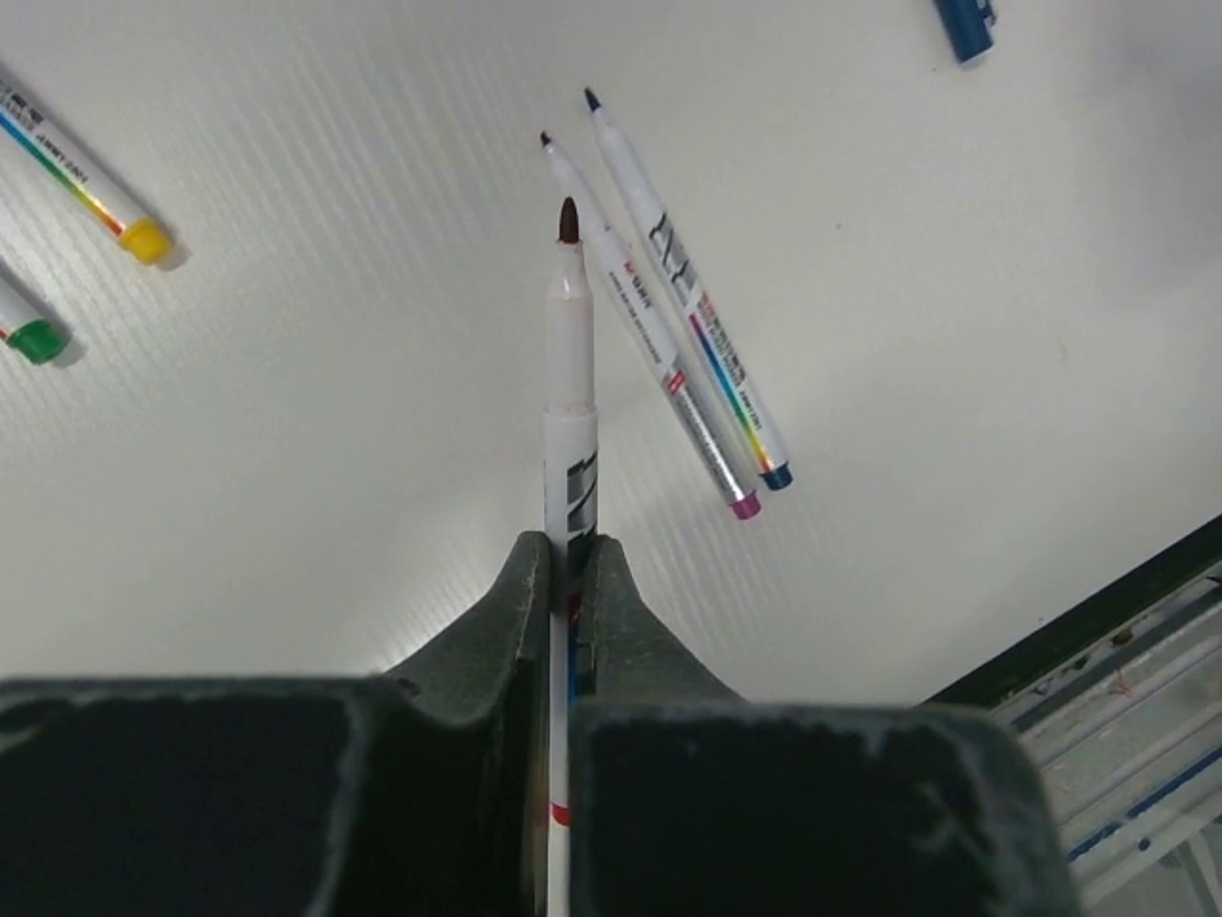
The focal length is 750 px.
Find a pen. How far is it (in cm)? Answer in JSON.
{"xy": [690, 297], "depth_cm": 23.0}
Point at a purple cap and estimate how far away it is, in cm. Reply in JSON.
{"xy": [749, 507], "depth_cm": 24.3}
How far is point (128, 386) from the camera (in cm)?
19.8
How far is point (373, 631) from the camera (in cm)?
22.3
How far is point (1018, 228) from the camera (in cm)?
26.3
